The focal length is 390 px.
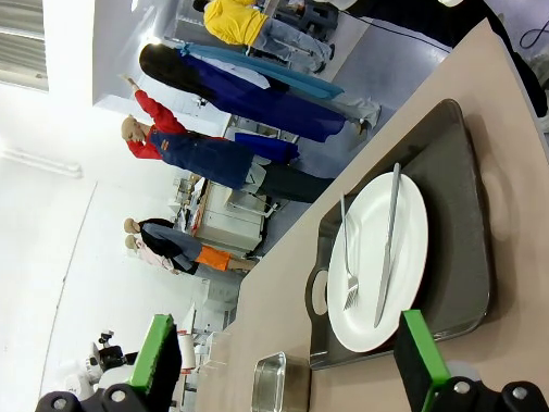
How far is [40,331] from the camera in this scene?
177.19 inches

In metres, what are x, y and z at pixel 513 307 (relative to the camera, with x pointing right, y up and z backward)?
(0.220, -0.093, -0.310)

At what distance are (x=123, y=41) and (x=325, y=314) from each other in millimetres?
4772

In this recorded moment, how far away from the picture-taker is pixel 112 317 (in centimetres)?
504.7

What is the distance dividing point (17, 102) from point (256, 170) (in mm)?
3929

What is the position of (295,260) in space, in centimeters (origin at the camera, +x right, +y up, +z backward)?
(4.8, -12.8, -92.4)

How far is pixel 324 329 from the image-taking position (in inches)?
26.03

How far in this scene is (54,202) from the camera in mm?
5354

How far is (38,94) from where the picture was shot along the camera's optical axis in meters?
4.265

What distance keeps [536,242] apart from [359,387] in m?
0.329

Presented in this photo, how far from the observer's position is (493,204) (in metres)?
0.374

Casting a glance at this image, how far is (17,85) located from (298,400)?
17.003 ft

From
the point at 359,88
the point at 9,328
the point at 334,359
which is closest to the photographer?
the point at 334,359

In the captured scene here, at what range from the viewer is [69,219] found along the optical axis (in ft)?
17.612

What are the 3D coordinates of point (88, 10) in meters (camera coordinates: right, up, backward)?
(-1.764, 1.840, -3.121)

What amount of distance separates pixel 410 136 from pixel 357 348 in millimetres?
302

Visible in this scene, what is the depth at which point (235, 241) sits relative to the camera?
4.883 metres

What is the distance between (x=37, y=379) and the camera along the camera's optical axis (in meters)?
4.186

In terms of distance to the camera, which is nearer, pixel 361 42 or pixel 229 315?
pixel 361 42

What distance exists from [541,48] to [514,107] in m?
1.338

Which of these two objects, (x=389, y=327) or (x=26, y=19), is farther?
(x=26, y=19)

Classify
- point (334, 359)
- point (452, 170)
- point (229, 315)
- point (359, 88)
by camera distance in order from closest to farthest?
point (452, 170) → point (334, 359) → point (359, 88) → point (229, 315)

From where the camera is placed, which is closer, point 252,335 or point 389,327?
point 389,327
